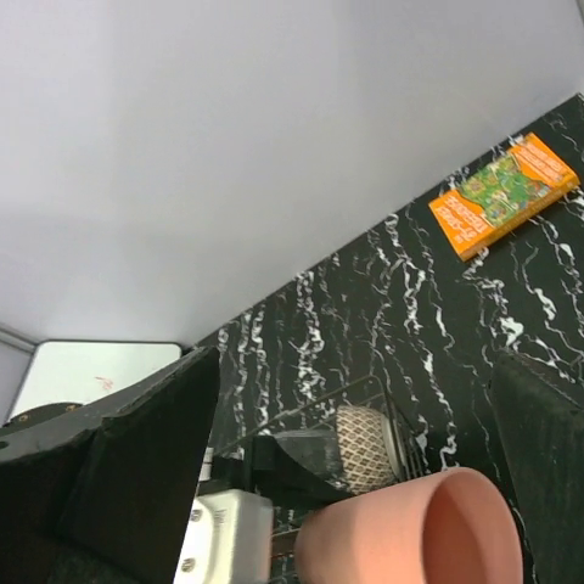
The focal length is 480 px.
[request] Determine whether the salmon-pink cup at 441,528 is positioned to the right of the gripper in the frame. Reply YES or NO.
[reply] YES.
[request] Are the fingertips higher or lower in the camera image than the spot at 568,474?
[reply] Higher.
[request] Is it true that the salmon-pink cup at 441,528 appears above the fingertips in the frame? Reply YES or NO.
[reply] NO.
